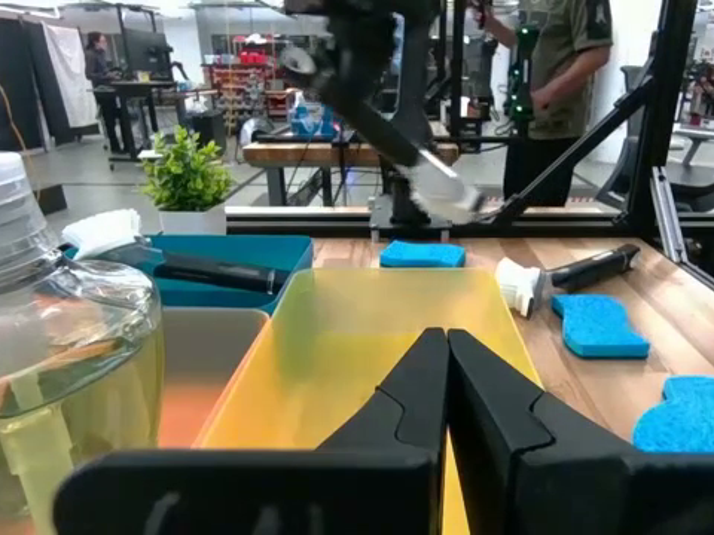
Of point (115,182) and point (571,492), the more distant from the viewpoint is point (115,182).
Of point (506,421) and point (79,116), the more distant from the viewpoint is point (79,116).
Of point (197,226) and point (386,311), the more distant from the viewpoint is point (197,226).
From where the picture was taken, point (454,263) is about 635 millimeters away.
The distance of point (115,182) from point (79,116) is about 905 millimeters.
